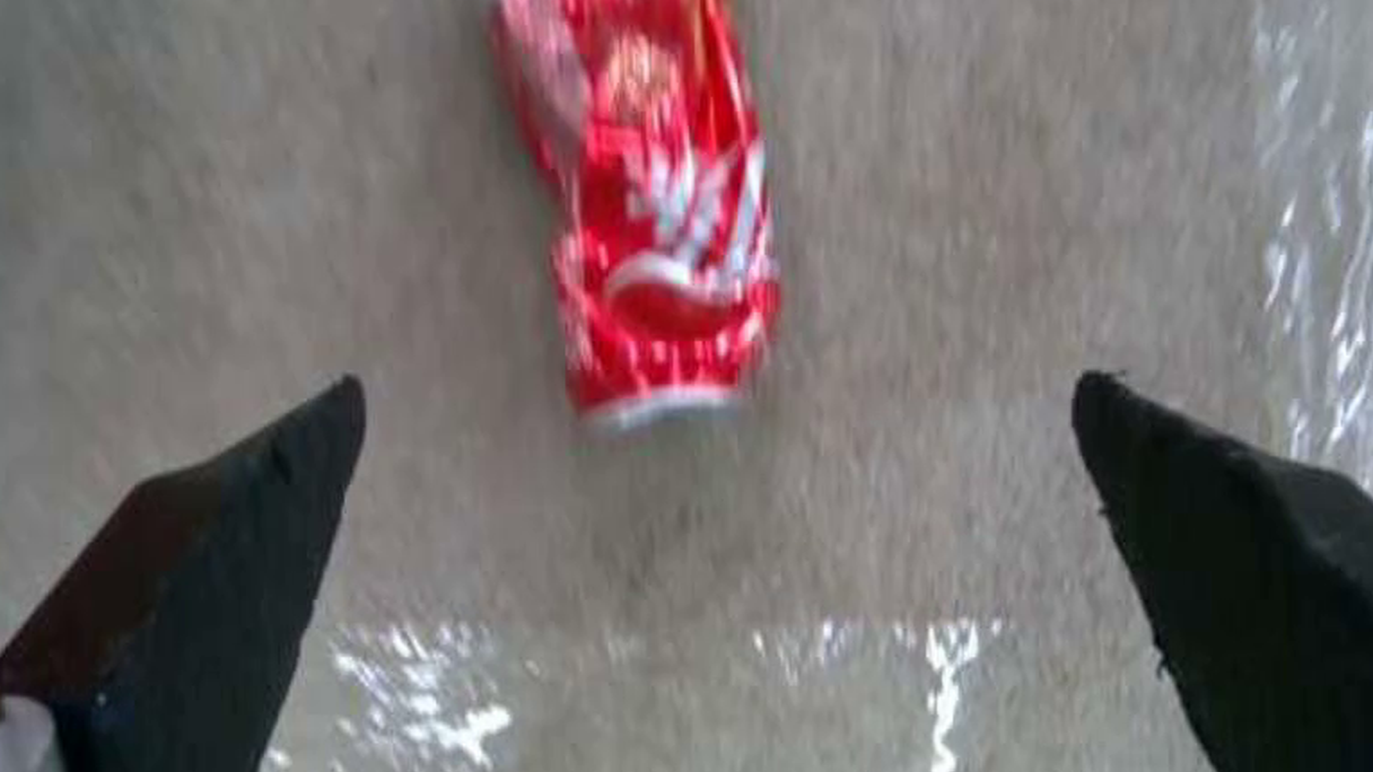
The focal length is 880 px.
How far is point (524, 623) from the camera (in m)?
0.270
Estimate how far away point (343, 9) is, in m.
0.282
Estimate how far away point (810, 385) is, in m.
0.267
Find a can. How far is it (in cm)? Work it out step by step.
Position in the image: (632, 106)
Edges: (516, 113), (744, 63)
Span in pixels = √((744 - 516)² + (113 - 63)²) = 233 px
Actual span ≈ 6.3 cm
Distance = focal length × actual span / span in pixels = 880 × 6.3 / 233 = 23.8 cm
